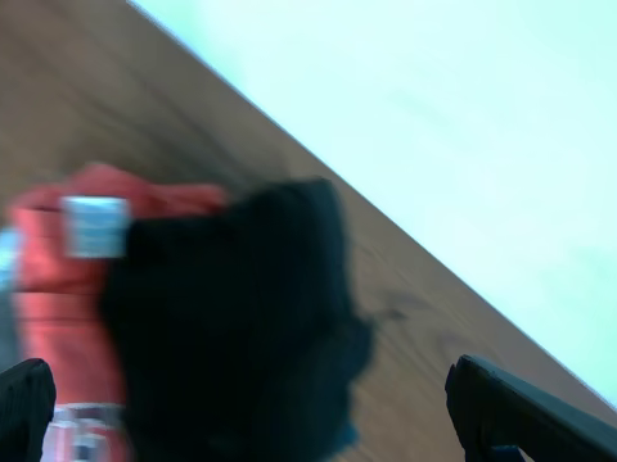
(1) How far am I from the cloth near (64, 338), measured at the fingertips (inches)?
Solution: 6.2 in
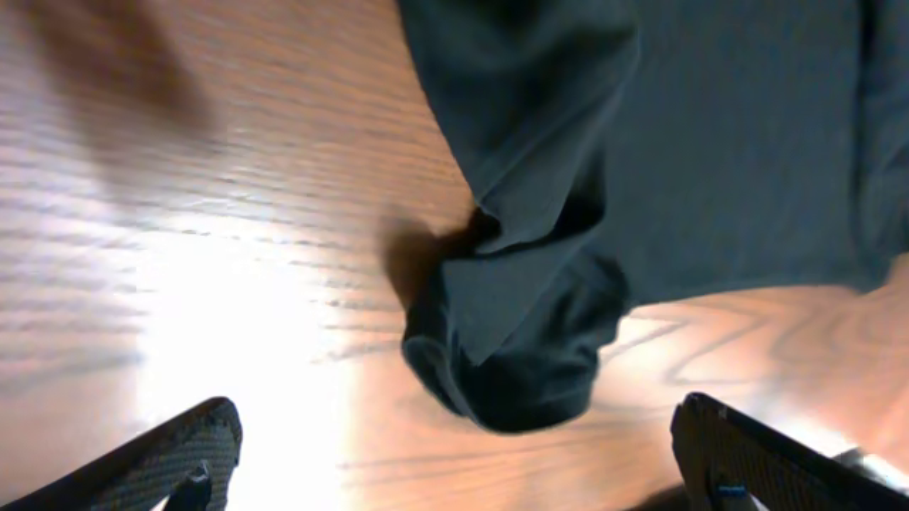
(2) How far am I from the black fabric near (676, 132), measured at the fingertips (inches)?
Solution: 7.6 in
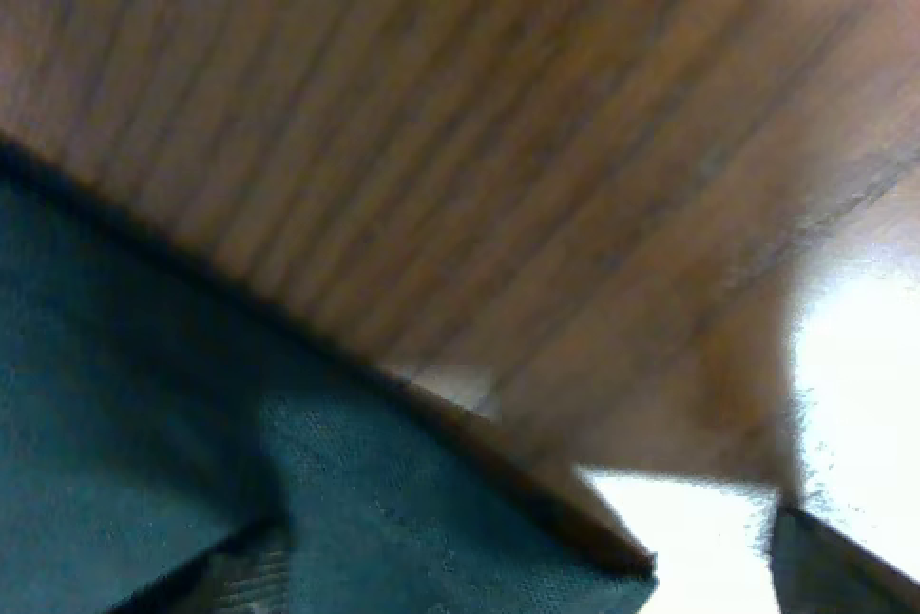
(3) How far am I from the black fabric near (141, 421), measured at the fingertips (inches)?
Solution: 2.5 in
